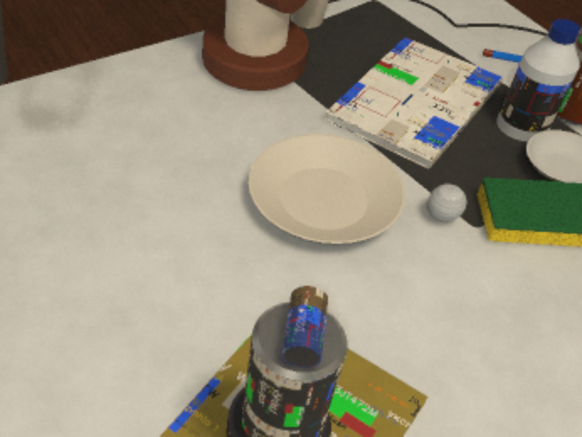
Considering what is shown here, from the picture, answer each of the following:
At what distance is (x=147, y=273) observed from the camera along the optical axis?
740 millimetres

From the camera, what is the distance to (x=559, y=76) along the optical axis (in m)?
0.876

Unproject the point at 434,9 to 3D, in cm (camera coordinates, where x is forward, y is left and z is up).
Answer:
(113.4, -20.8, 30.6)

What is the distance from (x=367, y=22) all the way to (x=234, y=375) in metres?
0.628

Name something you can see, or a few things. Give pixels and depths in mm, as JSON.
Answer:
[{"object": "can", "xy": [288, 389], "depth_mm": 497}, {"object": "battery", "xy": [305, 326], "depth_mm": 482}]

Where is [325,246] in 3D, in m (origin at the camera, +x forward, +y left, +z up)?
(0.793, -0.036, -0.030)

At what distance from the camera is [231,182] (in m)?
0.844

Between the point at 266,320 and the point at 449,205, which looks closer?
the point at 266,320

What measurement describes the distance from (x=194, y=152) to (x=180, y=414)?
0.351m

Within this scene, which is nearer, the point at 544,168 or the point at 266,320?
the point at 266,320

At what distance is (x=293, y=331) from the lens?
48.1 centimetres

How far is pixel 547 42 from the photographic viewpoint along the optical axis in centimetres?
87.5

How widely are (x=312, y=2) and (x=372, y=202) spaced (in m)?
0.349

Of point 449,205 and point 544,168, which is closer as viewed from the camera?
point 449,205

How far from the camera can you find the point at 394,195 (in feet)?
2.723

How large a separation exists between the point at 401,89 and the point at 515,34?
0.814 ft

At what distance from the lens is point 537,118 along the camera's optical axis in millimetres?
918

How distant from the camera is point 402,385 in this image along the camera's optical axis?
0.674m
